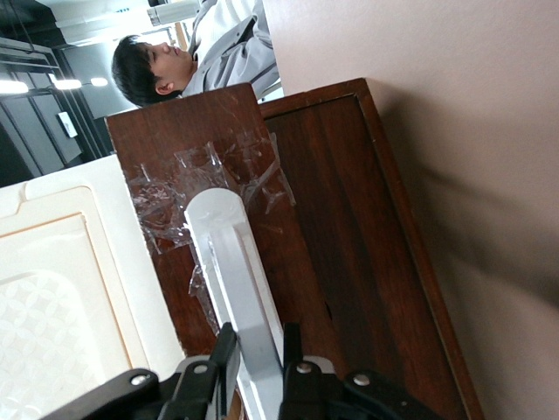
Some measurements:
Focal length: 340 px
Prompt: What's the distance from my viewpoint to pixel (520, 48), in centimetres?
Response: 17.2

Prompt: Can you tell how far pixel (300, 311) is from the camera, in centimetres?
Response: 20.1

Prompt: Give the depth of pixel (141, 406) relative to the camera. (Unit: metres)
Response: 0.100

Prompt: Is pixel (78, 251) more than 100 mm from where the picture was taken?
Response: Yes.

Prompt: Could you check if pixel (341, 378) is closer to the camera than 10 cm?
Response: No.

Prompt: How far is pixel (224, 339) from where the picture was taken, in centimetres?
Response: 13.8

